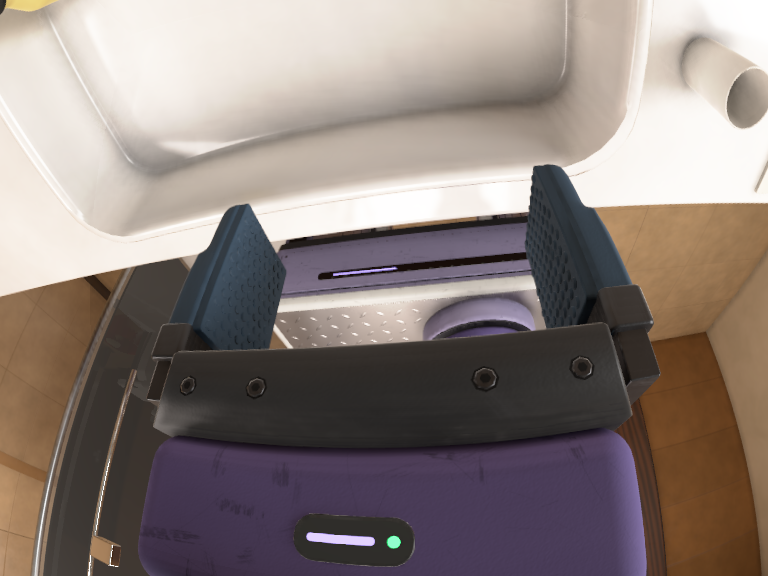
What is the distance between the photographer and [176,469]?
0.059 metres

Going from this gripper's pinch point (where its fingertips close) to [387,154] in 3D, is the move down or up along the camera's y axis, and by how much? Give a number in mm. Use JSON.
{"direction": "up", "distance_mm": 84}

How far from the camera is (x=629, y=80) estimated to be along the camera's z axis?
0.608ft

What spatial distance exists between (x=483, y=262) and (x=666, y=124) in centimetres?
32.9

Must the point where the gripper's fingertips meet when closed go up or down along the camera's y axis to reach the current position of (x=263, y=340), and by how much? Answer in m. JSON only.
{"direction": "down", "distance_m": 0.041}

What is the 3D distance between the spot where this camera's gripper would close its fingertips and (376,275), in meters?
0.446

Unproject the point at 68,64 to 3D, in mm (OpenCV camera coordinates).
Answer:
(-332, -235, 243)

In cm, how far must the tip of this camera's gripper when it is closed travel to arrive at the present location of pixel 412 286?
42.2

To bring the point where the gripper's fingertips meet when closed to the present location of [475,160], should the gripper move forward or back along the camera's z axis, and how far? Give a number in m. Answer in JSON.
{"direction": "forward", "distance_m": 0.133}

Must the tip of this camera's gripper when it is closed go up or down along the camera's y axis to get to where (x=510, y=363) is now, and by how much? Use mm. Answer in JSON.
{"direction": "down", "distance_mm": 36}

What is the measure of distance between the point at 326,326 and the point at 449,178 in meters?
0.411

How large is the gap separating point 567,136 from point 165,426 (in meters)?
0.313

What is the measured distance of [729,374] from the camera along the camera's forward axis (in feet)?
6.867

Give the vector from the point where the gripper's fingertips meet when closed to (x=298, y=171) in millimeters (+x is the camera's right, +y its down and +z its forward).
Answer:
(-75, -75, 169)

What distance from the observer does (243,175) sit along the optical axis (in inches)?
12.45

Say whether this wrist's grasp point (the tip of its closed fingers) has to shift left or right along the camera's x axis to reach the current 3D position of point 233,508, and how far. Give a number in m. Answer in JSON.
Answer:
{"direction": "left", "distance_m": 0.029}

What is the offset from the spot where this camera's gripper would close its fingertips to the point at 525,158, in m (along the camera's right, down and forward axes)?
(0.102, -0.074, 0.125)

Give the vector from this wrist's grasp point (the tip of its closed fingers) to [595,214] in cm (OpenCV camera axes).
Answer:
(5.4, 0.3, -4.0)

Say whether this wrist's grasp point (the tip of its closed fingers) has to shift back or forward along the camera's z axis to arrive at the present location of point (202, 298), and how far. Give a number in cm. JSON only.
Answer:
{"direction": "back", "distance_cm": 3.2}

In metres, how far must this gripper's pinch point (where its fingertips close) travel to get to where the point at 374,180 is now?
0.153
